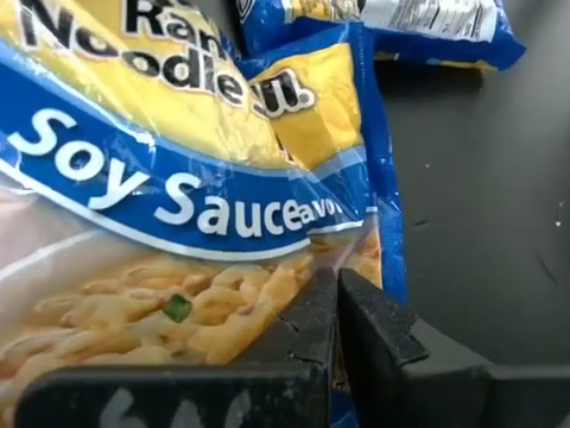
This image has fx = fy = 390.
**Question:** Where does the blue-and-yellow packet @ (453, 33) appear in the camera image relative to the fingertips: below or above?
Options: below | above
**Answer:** above

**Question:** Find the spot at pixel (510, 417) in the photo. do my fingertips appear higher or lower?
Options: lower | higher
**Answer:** higher

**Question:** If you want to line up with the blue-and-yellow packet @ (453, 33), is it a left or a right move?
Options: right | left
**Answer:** right

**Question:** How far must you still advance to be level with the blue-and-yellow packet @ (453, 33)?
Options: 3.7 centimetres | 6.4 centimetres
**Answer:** 6.4 centimetres

